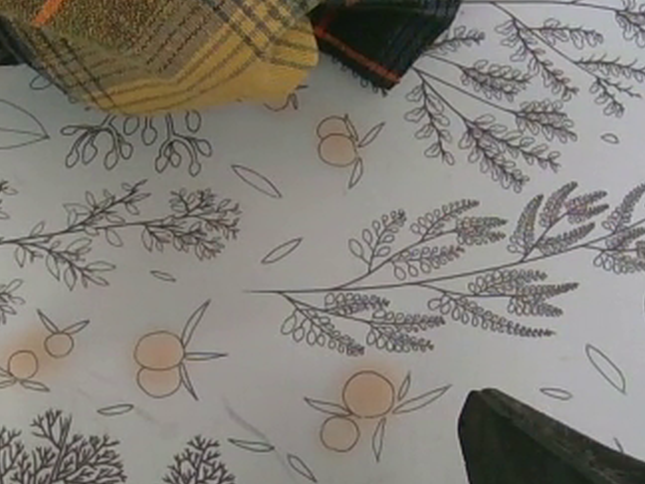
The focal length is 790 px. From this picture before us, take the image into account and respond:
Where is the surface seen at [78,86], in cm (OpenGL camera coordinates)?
(-5.1, 3.2, -16.1)

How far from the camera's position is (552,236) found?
0.646ft

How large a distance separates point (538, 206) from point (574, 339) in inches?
1.32

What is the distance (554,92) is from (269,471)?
120mm

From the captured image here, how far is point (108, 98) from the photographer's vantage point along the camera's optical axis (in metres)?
0.16

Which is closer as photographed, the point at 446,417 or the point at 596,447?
the point at 596,447

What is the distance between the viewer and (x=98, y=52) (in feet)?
0.50

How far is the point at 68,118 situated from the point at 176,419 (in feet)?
0.26

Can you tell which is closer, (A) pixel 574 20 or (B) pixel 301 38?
(B) pixel 301 38

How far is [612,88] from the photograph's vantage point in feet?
0.70

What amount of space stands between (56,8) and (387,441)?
0.363ft

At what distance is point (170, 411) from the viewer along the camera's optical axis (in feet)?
0.55

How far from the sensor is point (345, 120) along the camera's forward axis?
0.654ft

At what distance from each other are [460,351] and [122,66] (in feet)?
0.32

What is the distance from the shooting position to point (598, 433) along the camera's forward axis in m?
0.18

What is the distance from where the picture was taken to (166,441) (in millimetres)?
165

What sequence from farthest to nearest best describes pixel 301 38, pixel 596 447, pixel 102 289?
1. pixel 102 289
2. pixel 301 38
3. pixel 596 447

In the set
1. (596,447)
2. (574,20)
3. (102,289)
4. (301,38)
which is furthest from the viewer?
(574,20)

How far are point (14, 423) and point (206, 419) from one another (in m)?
0.04

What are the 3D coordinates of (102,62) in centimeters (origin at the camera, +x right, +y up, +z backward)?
(-4.4, 3.5, -15.4)

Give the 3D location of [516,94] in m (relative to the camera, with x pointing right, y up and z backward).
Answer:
(0.048, 0.037, -0.209)

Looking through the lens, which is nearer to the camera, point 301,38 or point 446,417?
point 301,38

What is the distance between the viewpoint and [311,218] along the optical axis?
189mm
